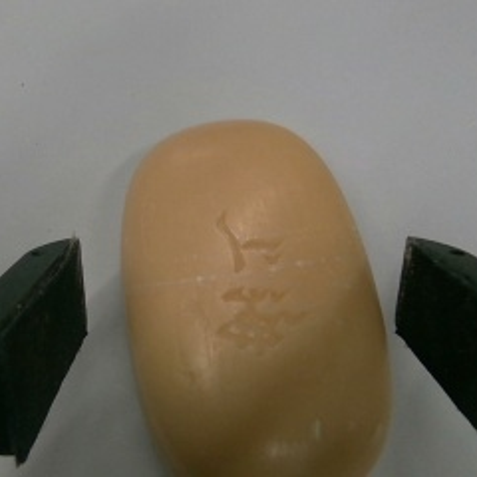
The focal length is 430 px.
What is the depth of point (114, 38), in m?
0.144
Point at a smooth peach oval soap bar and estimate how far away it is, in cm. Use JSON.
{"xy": [253, 313], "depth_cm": 8.9}
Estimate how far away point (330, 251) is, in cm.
9.4
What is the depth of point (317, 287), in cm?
9.1
